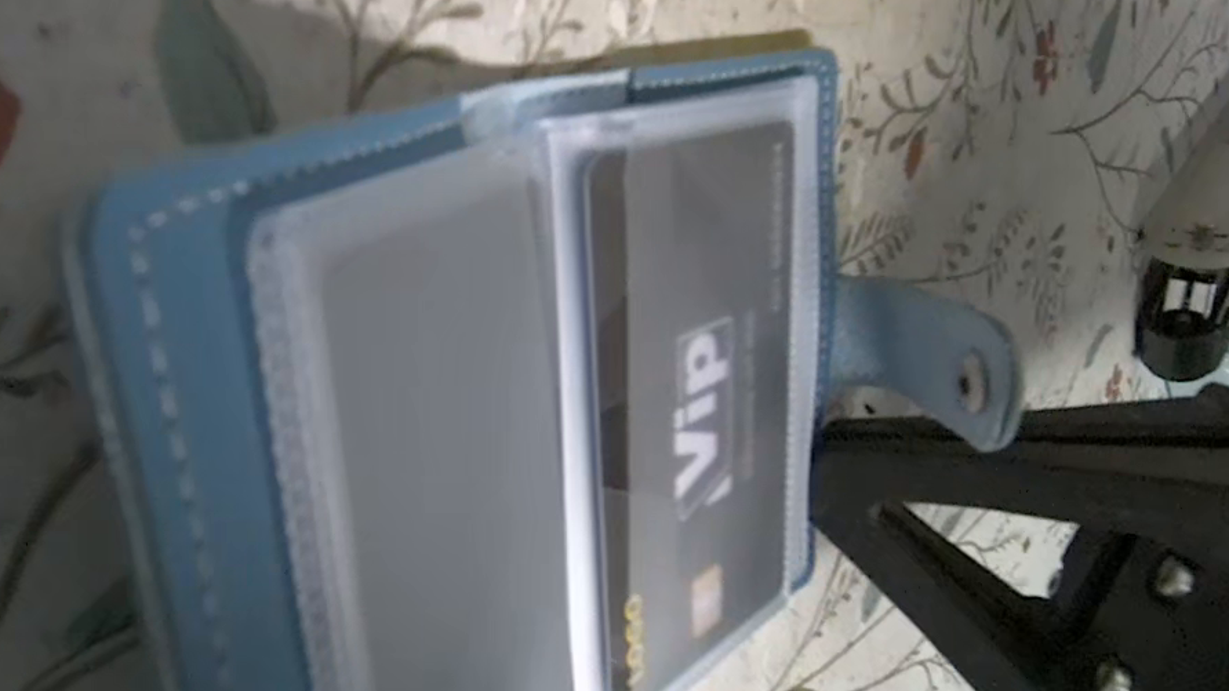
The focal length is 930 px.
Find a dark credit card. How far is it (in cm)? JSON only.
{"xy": [691, 217], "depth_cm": 14.4}
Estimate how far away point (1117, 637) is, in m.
0.160
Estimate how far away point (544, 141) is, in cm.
12.0
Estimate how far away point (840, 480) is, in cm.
18.0
